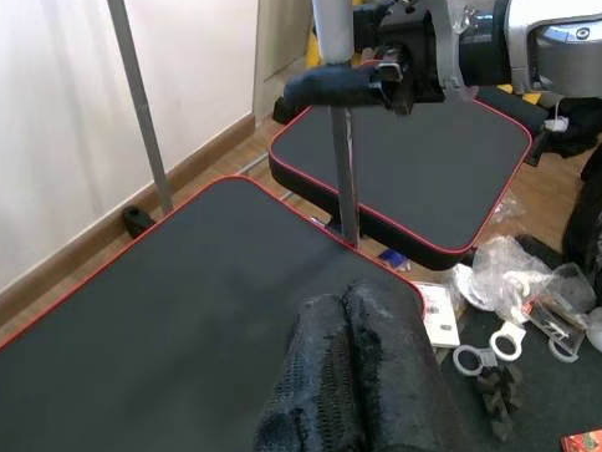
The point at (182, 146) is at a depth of 111.5cm.
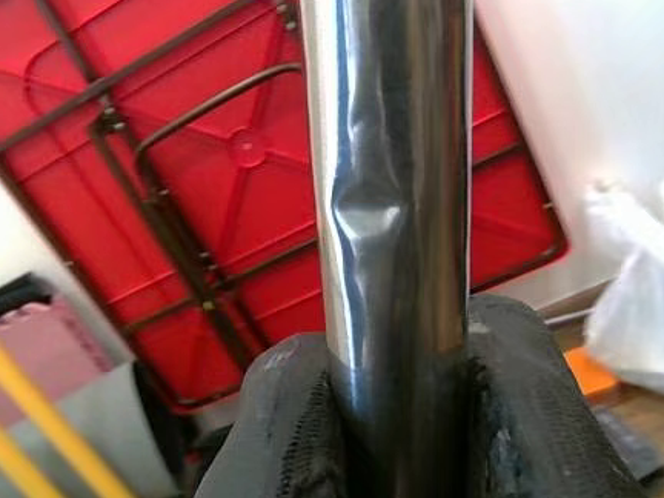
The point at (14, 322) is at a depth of 122.0cm.
